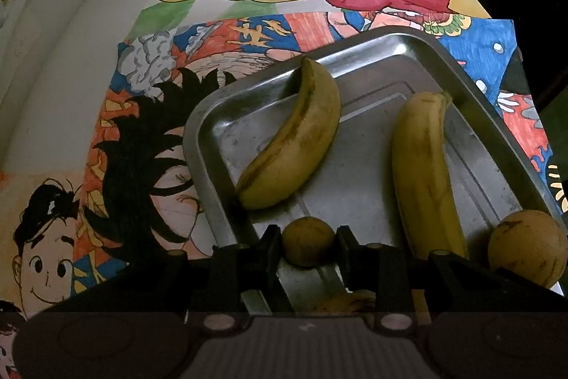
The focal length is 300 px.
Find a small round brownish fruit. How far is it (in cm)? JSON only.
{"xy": [308, 242], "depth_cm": 14.6}
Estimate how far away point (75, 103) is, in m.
0.208
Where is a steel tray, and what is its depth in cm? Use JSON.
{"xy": [207, 131], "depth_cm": 19.1}
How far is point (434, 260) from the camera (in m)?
0.093
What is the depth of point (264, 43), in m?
0.223
